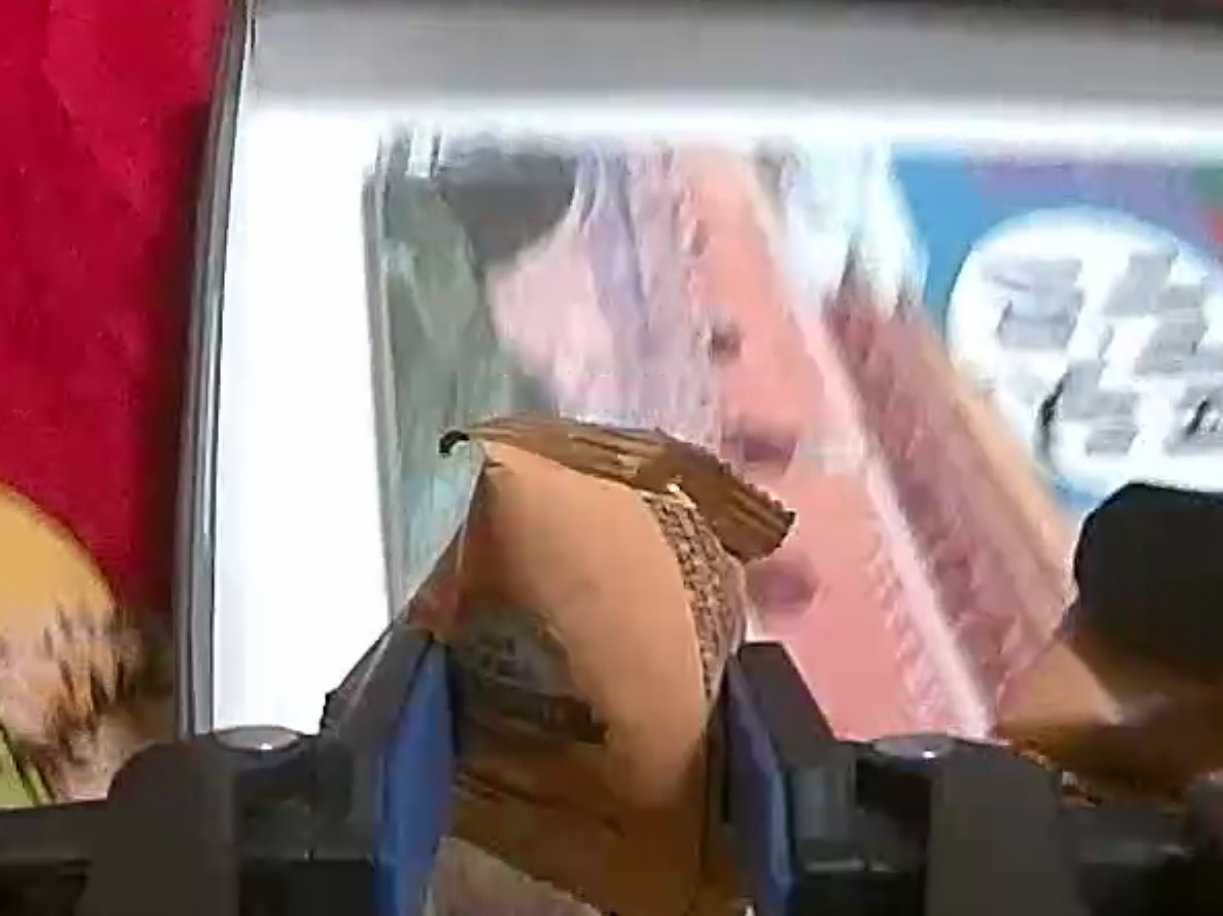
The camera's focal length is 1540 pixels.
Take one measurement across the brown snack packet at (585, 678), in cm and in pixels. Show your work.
Actual size ≈ 4.9 cm
Edges: (560, 887), (615, 429)
Size in pixels = √((615 - 560)² + (887 - 429)²) = 461 px
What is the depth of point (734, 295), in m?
0.291
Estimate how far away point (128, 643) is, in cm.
23.1
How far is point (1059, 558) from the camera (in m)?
0.259
